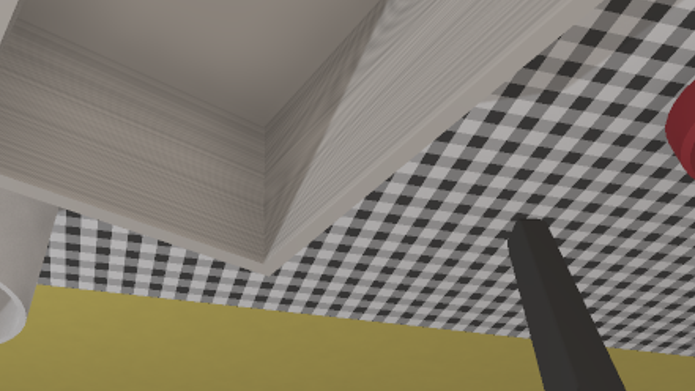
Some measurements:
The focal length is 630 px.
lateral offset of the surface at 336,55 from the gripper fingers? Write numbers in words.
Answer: right by thirty millimetres
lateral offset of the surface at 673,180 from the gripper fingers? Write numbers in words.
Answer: right by two hundred twenty-three millimetres
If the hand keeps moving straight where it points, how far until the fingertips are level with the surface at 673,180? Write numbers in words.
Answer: one hundred fifty-six millimetres
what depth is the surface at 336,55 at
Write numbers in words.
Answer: two hundred sixty-eight millimetres
